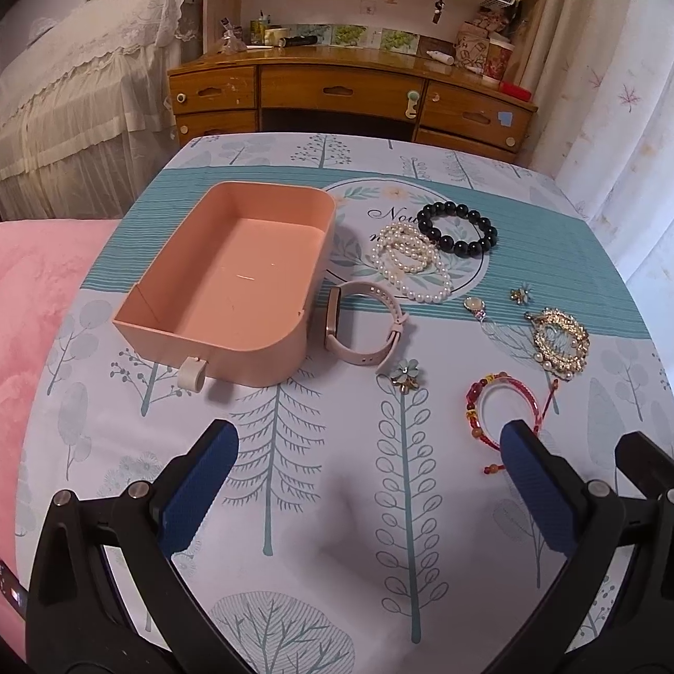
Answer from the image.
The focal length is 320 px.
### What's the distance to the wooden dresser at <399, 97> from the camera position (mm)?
Roughly 751 mm

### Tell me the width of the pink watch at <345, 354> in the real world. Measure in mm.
Roughly 54 mm

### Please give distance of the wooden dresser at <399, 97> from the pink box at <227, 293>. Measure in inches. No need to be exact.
Roughly 33 in

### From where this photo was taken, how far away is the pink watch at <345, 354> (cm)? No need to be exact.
Roughly 22 cm

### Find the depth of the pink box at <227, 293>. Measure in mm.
Roughly 246 mm

